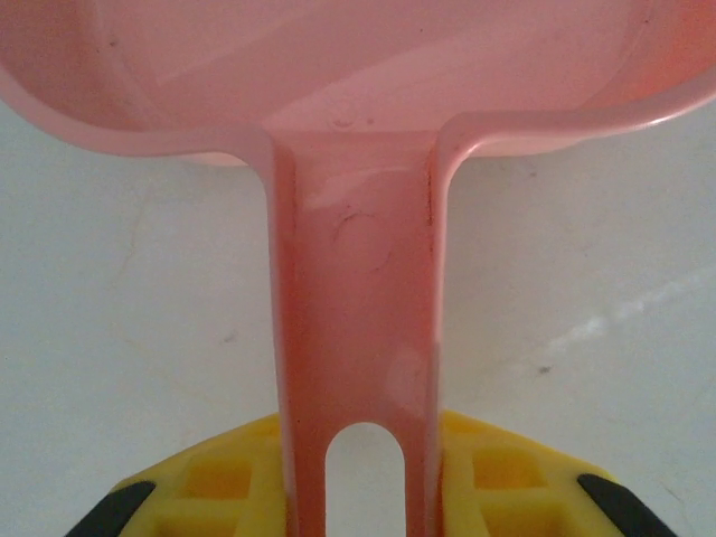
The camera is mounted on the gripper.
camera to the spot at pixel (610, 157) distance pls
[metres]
The camera is 0.102 m from the spot at pixel (610, 157).
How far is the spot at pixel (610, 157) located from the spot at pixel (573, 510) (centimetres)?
Around 7.8 cm.
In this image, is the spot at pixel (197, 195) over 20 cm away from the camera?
no
